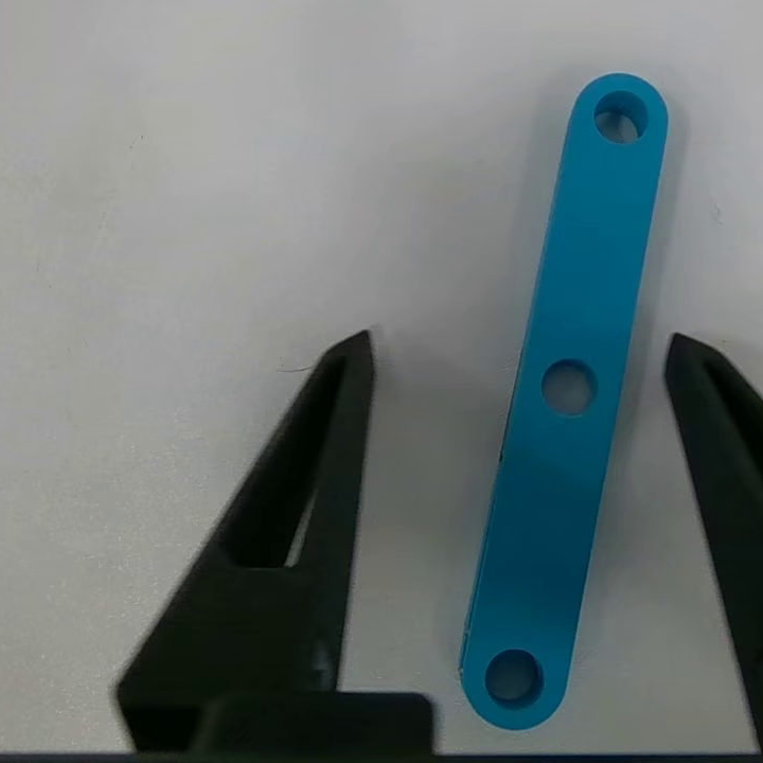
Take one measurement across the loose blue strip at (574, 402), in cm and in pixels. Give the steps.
Real span ≈ 1.7 cm
Edge pixels: (514, 391), (615, 410)
Span in pixels = √((615 − 514)² + (410 − 391)²) = 103 px
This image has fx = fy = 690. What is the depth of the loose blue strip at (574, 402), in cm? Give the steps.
Distance from the camera = focal length × real span ÷ span in pixels = 690 × 1.7 ÷ 103 = 11.4 cm
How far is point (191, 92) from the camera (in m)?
0.123
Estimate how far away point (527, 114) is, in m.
0.125
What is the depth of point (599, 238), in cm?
11.7
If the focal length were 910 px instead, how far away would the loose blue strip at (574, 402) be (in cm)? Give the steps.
Distance from the camera = focal length × real span ÷ span in pixels = 910 × 1.7 ÷ 103 = 15.0 cm
